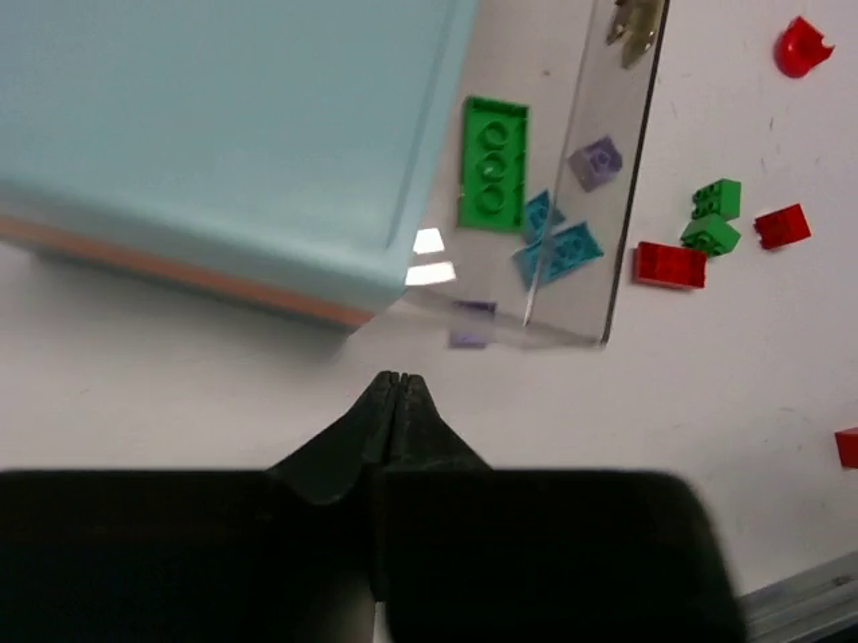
If a portrait-mode effect kept the foreground crisp and blurred the background, which of the green lego at (496, 126) or the small green brick at (711, 235) would end up blurrier? -> The small green brick.
If the image were displayed upside down on a monitor, which of the green lego at (496, 126) or the small green brick at (711, 235) would a viewer see further up the screen? -> The small green brick.
Which side of the small green brick at (711, 235) would I tap, left or right as seen in the image, to move it farther from the green lego at (496, 126)? -> Left.
After the green lego at (496, 126) and the small green brick at (711, 235) trade places, the small green brick at (711, 235) ends up on which side of where it started in the image, right or left? -> Left.
